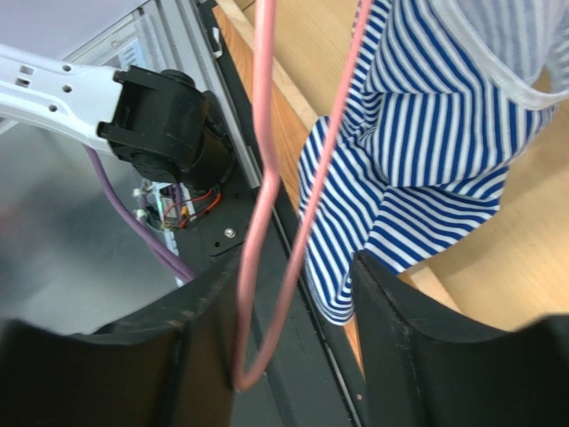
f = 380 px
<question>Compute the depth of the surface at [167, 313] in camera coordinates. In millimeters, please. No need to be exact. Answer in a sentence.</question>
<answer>It's 83 millimeters away.</answer>
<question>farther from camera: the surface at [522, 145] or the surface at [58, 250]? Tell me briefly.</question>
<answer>The surface at [58, 250], I'd say.</answer>
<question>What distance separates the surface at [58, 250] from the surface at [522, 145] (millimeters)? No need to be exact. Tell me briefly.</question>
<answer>Around 532 millimeters.</answer>
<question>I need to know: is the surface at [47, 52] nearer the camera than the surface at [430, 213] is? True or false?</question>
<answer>false</answer>
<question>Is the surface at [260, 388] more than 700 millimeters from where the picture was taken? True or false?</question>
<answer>false</answer>
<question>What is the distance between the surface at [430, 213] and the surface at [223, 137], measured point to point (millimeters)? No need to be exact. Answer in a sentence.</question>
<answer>The distance is about 245 millimeters.</answer>
